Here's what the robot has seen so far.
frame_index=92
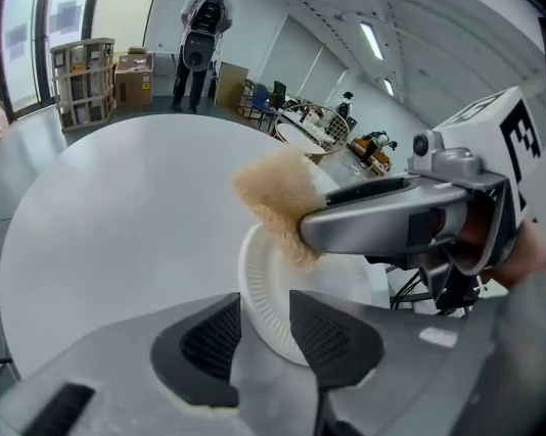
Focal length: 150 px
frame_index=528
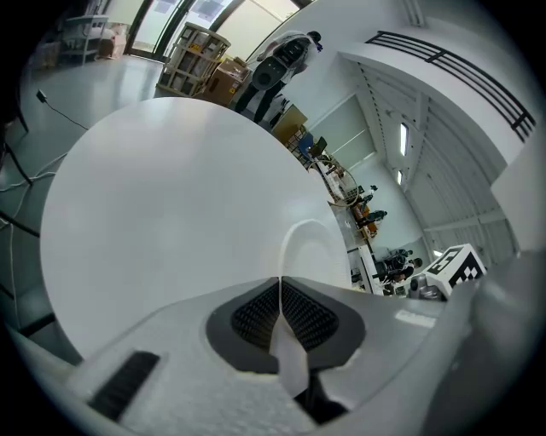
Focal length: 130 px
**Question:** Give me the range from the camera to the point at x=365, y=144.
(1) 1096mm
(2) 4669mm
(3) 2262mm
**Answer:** (2)

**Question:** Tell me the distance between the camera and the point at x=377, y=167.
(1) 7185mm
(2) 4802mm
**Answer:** (2)

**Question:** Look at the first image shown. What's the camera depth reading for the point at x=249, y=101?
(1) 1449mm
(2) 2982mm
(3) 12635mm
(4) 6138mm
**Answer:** (2)

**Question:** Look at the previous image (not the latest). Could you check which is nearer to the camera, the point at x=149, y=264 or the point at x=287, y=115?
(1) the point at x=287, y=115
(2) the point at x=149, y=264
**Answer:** (2)

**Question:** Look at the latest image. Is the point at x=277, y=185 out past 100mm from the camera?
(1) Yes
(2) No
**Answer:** (1)

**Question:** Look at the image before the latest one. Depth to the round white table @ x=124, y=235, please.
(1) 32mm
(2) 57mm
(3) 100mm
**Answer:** (3)

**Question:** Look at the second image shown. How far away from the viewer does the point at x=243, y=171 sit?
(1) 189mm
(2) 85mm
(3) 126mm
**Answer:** (1)

